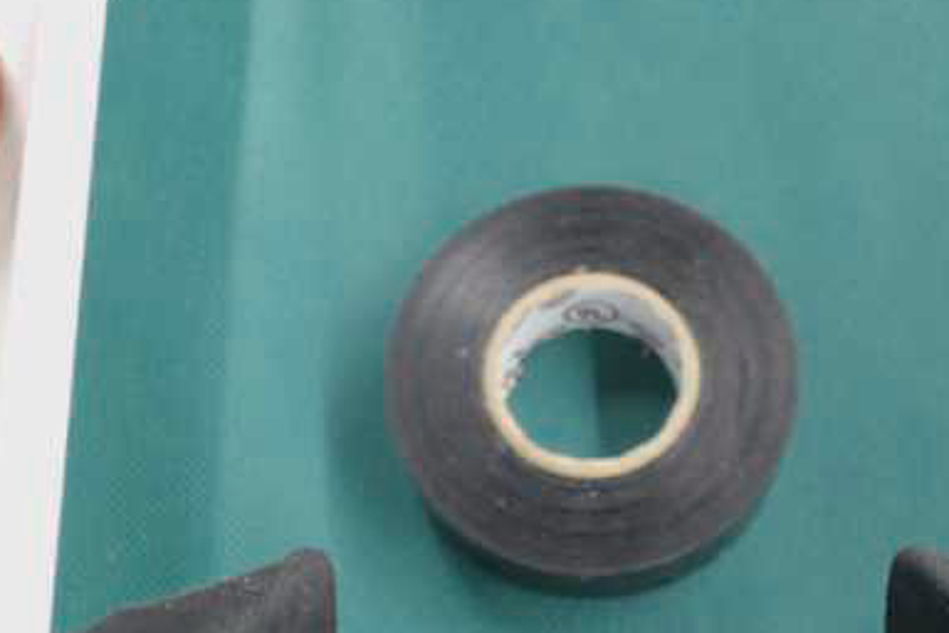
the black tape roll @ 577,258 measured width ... 0.068 m
